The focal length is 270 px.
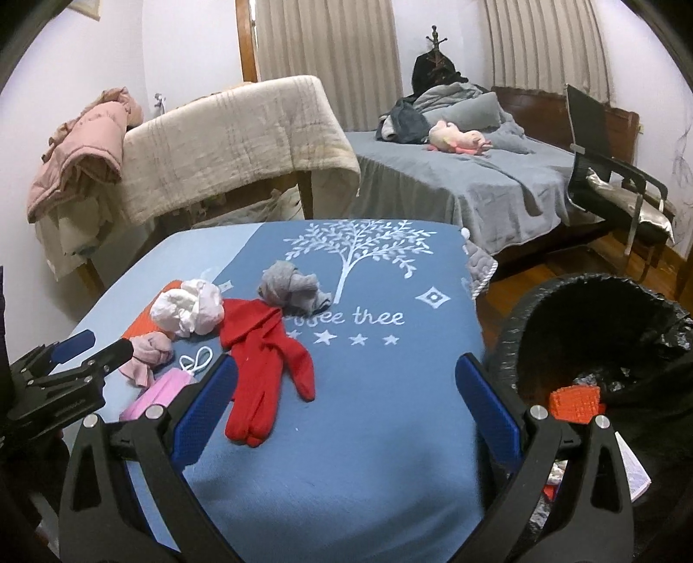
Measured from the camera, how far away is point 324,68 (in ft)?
6.335

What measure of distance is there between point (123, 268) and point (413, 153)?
1.730m

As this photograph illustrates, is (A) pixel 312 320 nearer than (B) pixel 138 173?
Yes

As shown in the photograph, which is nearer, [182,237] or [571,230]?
[182,237]

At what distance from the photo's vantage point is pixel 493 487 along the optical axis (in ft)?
0.354

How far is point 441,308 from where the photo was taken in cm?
23.8

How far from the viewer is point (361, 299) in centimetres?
26.4

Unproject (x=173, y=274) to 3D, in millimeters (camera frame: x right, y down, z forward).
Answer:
(-271, -14, 351)

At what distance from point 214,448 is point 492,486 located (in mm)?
190

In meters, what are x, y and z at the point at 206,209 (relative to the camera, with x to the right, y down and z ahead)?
(-1.362, -0.717, 2.230)

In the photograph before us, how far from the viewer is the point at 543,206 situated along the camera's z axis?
2.784 ft

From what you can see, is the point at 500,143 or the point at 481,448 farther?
the point at 500,143

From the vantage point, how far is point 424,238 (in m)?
0.343

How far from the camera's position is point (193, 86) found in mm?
1637

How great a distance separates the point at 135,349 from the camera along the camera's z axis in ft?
0.590

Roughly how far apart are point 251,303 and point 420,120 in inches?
64.08

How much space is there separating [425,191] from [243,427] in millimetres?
833

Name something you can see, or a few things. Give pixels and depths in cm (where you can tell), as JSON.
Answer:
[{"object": "black-lined trash bin", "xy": [541, 303], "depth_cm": 20.5}, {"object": "orange scrap", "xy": [574, 403]}]
